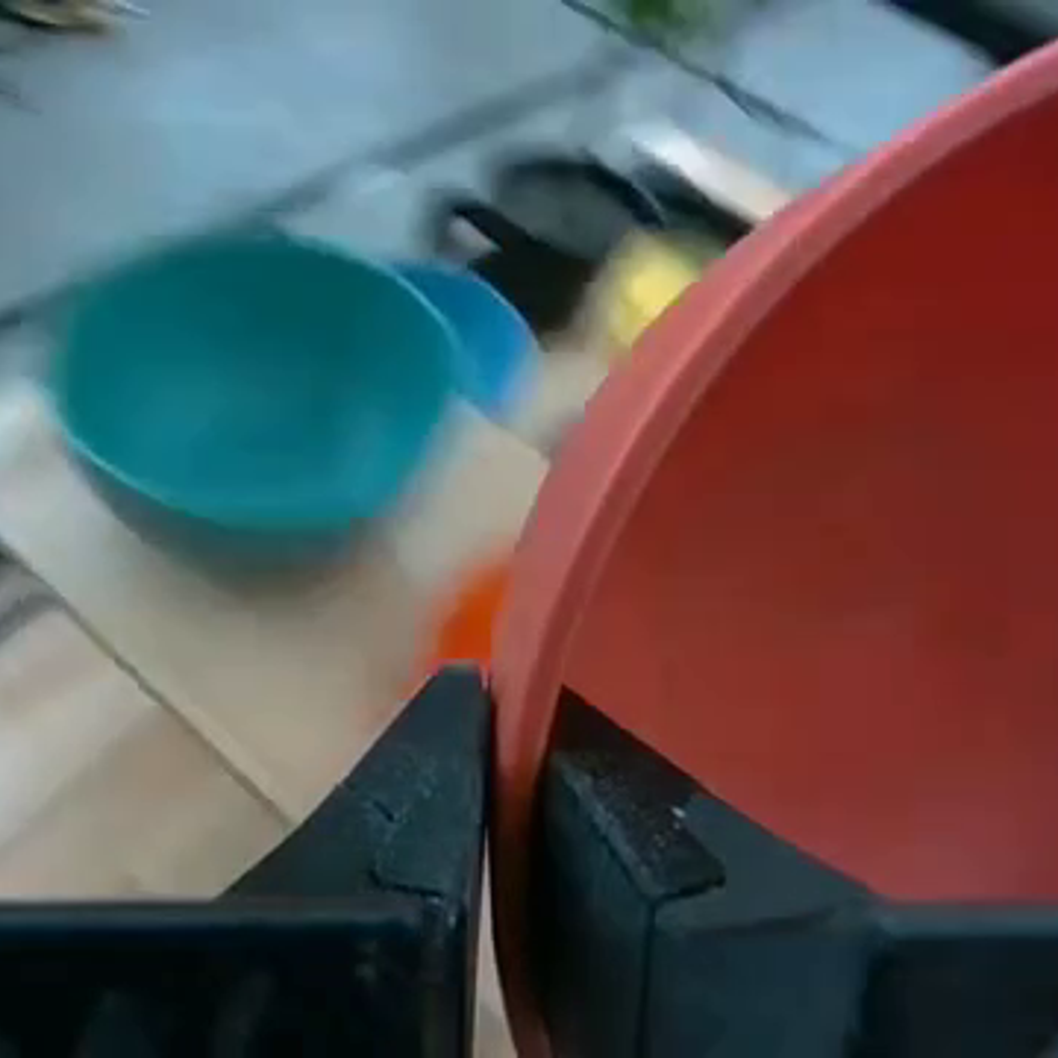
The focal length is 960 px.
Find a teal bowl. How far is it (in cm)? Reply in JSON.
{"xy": [257, 354], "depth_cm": 39.7}
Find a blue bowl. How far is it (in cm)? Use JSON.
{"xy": [498, 342], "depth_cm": 62.6}
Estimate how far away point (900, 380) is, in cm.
12.6
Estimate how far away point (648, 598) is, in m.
0.12
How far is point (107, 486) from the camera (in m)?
0.30
